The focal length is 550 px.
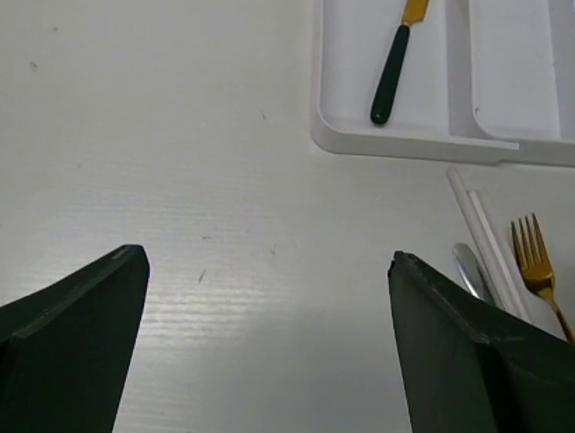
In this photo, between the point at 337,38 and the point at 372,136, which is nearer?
the point at 372,136

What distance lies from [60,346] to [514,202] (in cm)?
35.8

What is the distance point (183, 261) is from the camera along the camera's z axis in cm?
36.7

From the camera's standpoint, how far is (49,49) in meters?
0.393

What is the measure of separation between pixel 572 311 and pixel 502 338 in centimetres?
33.6

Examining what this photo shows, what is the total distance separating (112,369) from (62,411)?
2.7 centimetres

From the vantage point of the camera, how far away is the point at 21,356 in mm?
83

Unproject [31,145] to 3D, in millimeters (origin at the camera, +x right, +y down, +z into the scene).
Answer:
(-177, -49, 377)

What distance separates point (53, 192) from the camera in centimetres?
37.1

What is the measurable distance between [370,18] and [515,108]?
127 millimetres

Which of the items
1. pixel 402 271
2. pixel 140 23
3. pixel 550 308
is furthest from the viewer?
pixel 140 23

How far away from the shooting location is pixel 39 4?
40.0cm

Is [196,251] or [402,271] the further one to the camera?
[196,251]

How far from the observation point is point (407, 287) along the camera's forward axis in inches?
5.14

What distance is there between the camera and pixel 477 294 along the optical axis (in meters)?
0.374

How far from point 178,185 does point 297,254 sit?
94 millimetres

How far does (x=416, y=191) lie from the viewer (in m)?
0.388

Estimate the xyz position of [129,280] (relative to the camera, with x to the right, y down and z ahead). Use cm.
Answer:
(-3.9, 1.6, 13.7)

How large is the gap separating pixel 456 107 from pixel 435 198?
0.221ft

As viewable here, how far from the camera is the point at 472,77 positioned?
0.366 meters

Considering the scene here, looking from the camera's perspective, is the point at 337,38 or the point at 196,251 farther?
the point at 337,38

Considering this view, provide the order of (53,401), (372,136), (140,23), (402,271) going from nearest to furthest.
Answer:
1. (53,401)
2. (402,271)
3. (372,136)
4. (140,23)

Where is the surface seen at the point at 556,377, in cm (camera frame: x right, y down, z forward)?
(3.2, 1.9, 6.6)
